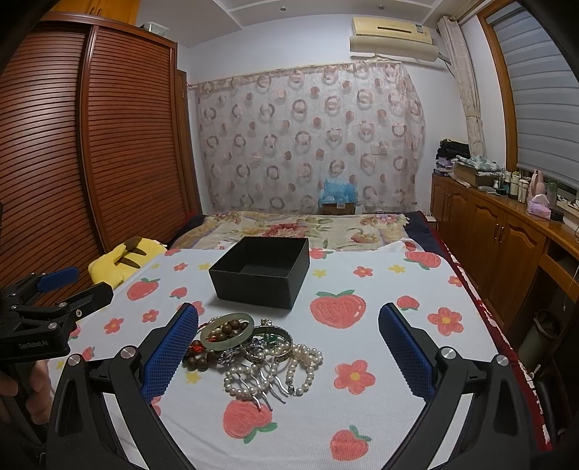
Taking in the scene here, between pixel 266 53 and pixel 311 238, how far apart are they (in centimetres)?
197.7

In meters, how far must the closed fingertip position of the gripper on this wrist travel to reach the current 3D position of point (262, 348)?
0.134

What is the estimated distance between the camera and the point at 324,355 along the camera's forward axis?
0.759ft

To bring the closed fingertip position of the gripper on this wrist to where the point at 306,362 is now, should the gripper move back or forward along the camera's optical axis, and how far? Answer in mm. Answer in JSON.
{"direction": "forward", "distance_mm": 88}

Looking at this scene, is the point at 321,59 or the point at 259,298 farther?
the point at 321,59

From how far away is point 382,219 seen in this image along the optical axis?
135.0 centimetres

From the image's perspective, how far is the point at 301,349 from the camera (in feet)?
0.742

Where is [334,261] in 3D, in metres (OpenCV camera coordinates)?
(0.088, 0.034, 0.422)

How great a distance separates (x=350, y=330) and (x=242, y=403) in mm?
157

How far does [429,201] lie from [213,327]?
235.0 cm

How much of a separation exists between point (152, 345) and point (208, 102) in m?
2.548

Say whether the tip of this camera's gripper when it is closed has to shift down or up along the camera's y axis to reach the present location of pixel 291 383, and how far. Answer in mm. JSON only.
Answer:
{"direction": "down", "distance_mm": 110}

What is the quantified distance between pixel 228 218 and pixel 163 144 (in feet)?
2.246

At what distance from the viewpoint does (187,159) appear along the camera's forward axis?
1332 mm

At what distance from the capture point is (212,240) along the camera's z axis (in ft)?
3.908

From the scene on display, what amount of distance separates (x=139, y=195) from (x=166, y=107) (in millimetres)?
616

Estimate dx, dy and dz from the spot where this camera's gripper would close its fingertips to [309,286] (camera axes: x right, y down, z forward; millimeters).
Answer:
(32, 33, 229)

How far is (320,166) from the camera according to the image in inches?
81.55

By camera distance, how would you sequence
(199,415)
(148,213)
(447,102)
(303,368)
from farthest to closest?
1. (447,102)
2. (148,213)
3. (303,368)
4. (199,415)

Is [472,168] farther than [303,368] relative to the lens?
Yes

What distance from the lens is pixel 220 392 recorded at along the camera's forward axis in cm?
19.2

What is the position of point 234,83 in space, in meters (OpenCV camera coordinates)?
(-0.557, -1.652, 1.806)

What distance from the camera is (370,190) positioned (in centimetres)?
204.1

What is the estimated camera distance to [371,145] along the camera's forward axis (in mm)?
1870

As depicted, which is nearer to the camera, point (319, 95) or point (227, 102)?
point (319, 95)

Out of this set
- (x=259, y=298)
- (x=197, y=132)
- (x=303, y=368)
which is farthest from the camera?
(x=197, y=132)

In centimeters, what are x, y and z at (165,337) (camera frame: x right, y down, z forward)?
(-5.0, 3.8, 7.4)
